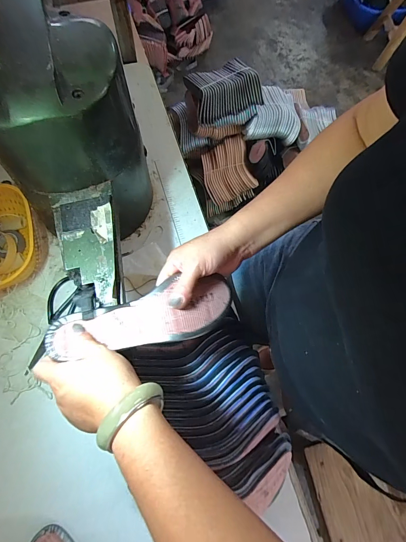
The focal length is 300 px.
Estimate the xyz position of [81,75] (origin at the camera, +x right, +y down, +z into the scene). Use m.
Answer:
(-0.136, -0.219, 0.310)

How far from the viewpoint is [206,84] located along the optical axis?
100.4cm

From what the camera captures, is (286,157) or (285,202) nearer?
(285,202)

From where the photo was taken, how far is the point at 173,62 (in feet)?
5.39

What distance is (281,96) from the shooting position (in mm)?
1194

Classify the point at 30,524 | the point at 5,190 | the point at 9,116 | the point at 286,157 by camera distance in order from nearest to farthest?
1. the point at 9,116
2. the point at 30,524
3. the point at 5,190
4. the point at 286,157

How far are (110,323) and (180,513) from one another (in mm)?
199

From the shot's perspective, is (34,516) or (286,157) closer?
(34,516)

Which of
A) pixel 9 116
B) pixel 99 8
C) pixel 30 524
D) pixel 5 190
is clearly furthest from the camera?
pixel 99 8

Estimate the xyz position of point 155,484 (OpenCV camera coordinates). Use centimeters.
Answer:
(-3.5, 15.5, 23.6)

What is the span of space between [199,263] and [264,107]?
1036 mm

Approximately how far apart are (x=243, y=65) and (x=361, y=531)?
1.30 meters

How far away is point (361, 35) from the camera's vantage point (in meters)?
1.77

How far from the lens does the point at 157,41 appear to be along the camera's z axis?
155.7 cm

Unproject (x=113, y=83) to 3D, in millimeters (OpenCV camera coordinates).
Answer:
(-107, -226, 335)

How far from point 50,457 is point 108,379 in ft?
1.02

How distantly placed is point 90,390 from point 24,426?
1.015ft

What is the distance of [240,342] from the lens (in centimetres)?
51.2

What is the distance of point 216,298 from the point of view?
39.3 centimetres

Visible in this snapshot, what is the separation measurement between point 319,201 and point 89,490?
21.14 inches

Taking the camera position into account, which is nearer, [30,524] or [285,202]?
[285,202]

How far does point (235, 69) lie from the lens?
3.335ft

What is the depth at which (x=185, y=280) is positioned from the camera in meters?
0.36
